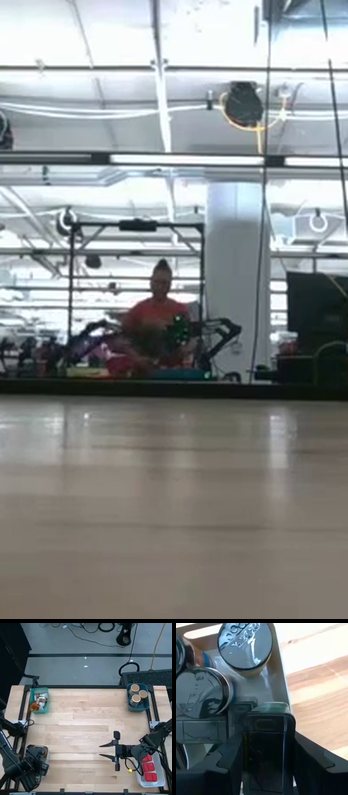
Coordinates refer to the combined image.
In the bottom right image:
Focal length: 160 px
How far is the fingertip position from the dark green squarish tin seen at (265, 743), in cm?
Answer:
It measures 1.8 centimeters.
